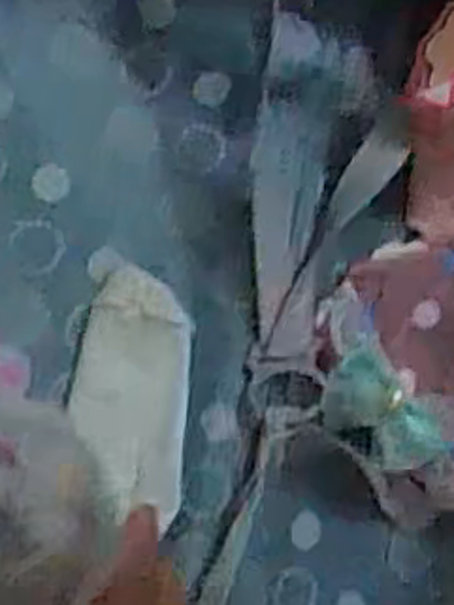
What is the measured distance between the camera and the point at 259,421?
49.1 centimetres

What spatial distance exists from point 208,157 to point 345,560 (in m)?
0.208

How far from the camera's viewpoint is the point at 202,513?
0.487 meters

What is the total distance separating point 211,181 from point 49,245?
0.082 metres

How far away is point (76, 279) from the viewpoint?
494 millimetres

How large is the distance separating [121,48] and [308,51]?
0.287 ft

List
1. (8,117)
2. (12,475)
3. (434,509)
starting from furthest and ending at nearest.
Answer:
(434,509)
(8,117)
(12,475)

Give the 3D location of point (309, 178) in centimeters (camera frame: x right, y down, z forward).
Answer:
(4.0, -6.0, 51.9)

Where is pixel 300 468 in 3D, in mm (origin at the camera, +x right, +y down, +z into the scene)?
(34, 77, 509)

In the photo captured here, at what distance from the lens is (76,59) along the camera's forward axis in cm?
49.2

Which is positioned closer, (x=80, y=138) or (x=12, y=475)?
(x=12, y=475)

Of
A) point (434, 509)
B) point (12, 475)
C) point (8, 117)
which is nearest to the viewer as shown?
point (12, 475)

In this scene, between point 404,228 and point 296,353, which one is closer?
point 296,353

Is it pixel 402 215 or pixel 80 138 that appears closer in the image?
pixel 80 138

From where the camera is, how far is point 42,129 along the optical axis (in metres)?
0.490

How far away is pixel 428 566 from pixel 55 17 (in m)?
0.318

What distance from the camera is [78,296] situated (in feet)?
1.618

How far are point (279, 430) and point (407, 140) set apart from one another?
0.149 metres

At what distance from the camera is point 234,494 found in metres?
0.489

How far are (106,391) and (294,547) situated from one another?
11.7cm

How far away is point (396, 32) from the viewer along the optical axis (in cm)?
50.4

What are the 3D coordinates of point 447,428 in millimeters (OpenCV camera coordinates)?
(107, 61, 524)

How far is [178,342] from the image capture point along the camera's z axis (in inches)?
19.45
